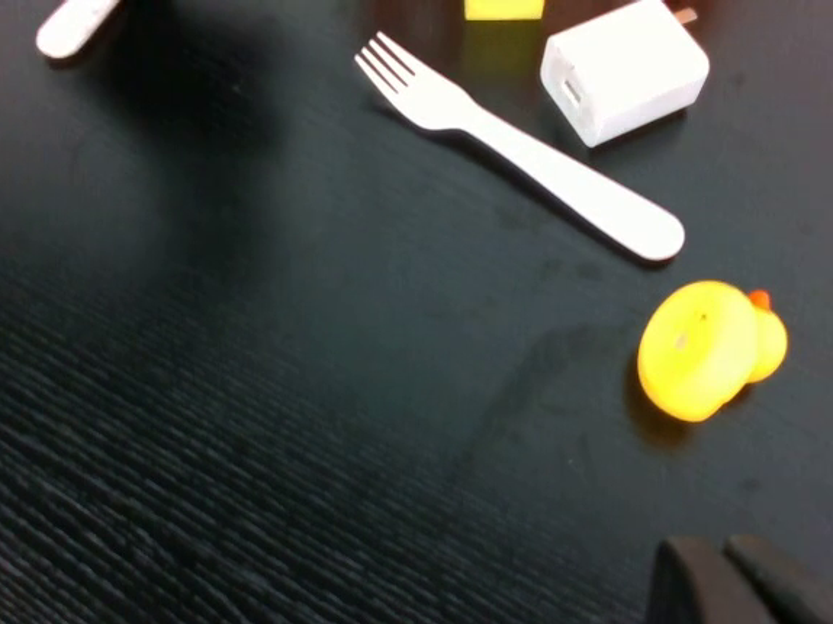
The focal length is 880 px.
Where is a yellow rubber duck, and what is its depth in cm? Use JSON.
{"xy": [704, 350], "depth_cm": 30.2}
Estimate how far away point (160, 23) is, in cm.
40.9
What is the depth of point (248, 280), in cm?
35.5
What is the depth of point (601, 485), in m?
0.318
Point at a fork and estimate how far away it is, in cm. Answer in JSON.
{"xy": [514, 144], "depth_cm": 37.2}
